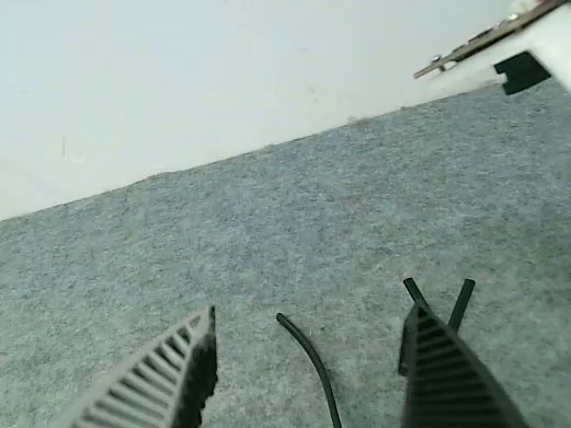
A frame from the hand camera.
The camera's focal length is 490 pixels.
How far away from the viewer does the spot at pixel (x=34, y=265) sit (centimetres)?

Estimated at 38.4 cm.

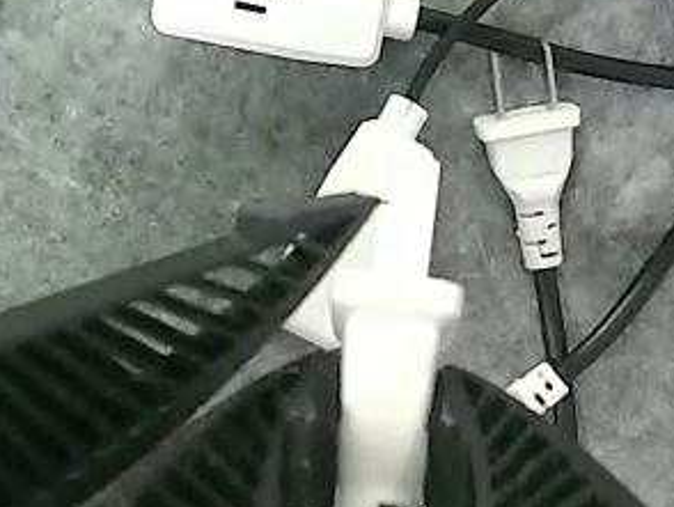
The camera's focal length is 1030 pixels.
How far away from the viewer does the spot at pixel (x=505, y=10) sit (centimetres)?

Estimated at 24.0 cm.

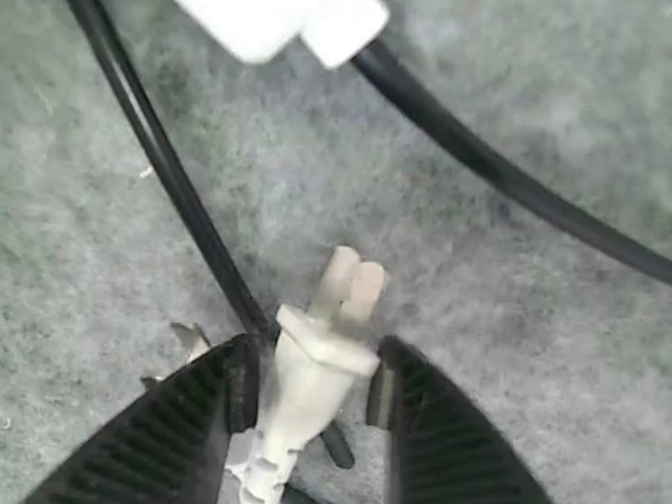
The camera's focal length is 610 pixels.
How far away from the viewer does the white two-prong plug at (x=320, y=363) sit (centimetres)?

Estimated at 11.1 cm.

